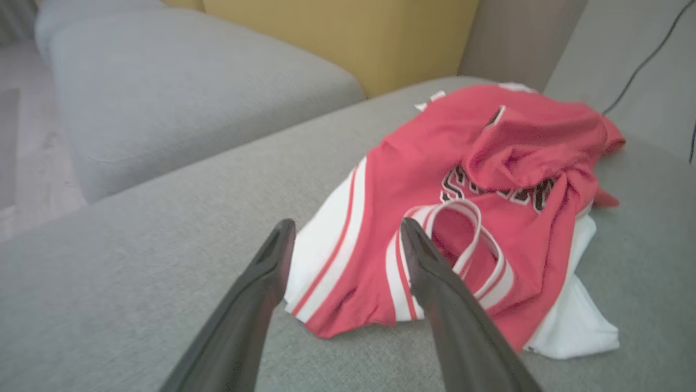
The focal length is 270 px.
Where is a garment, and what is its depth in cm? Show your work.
Pixel: (434, 179)
Opposite edges: (325, 201), (596, 226)
Size in the image = sqrt((596 - 325)^2 + (226 - 201)^2) = 272 px
Physical size: about 21.4 cm
Depth = focal length * physical size / size in the image = 270 * 21.4 / 272 = 21.2 cm
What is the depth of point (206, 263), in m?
0.198
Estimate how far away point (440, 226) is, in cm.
18.0
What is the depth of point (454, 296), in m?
0.070
